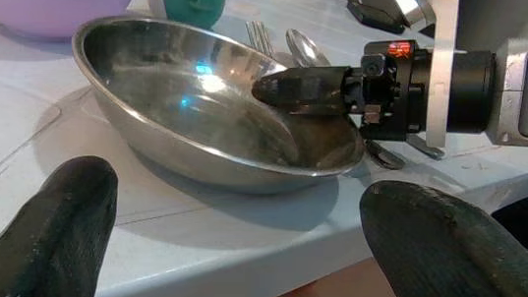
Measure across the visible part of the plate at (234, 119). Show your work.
Real size ≈ 13.9 cm
Opposite edges: (73, 51), (350, 168)
Size in the image = sqrt((350 - 73)^2 + (168 - 51)^2) = 301 px
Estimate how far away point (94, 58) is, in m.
0.227
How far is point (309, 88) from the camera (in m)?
0.243
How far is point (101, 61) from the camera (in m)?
0.237
